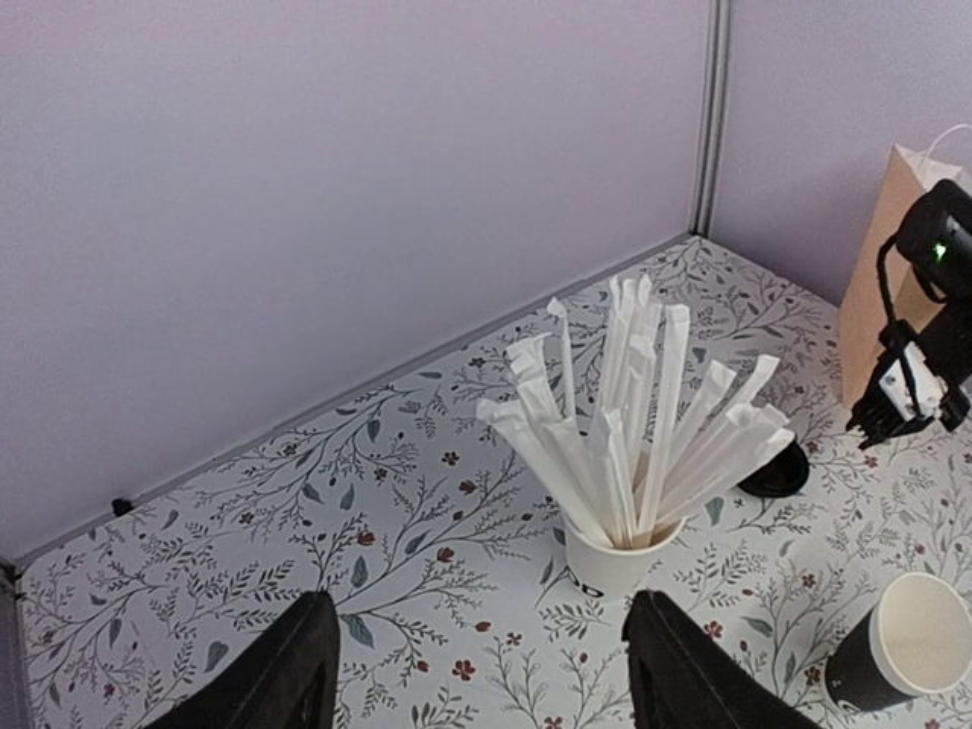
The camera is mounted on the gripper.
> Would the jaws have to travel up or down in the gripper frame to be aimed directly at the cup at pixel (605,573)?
down
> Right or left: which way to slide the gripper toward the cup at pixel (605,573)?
right
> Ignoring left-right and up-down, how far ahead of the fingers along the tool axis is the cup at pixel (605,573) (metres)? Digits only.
0.170
